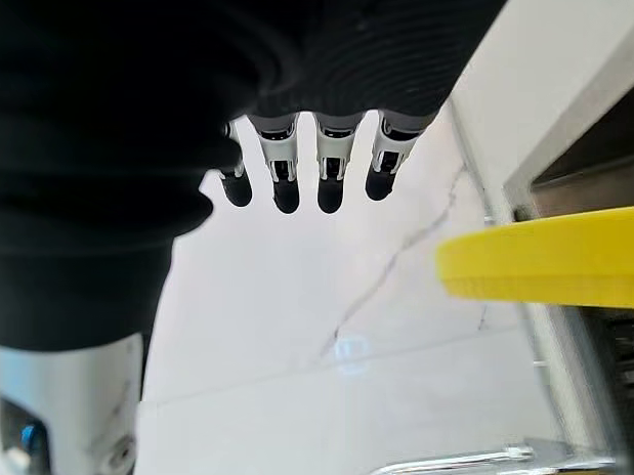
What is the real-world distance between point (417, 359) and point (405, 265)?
0.16 meters

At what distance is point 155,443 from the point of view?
66.9cm

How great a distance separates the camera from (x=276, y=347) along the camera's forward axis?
2.001 ft

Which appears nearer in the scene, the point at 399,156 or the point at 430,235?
the point at 399,156

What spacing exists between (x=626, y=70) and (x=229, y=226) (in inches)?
23.38

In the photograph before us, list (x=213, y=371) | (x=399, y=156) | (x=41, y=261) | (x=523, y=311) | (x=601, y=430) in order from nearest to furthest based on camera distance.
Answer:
1. (x=41, y=261)
2. (x=399, y=156)
3. (x=601, y=430)
4. (x=523, y=311)
5. (x=213, y=371)

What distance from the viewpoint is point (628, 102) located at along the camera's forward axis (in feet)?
0.69

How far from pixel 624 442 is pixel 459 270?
0.31m

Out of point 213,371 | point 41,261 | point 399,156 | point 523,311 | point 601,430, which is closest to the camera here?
point 41,261

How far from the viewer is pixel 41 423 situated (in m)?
0.05

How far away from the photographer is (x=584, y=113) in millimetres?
258

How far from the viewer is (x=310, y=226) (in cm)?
60.9

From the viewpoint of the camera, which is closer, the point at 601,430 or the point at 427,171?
the point at 601,430

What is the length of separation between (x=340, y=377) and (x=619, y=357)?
37.9cm

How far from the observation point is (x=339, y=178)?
0.524 ft

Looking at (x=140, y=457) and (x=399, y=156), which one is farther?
(x=140, y=457)

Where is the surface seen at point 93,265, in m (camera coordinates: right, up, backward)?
(-0.037, -0.005, -0.053)

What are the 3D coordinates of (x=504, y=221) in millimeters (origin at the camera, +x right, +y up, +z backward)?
(287, 23, -512)

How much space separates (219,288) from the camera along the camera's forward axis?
65.8 centimetres

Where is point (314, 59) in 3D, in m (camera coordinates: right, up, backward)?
(-0.001, 0.035, -0.067)

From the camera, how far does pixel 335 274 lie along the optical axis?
0.59m

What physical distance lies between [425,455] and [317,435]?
0.606 feet

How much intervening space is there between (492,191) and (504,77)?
0.17 metres
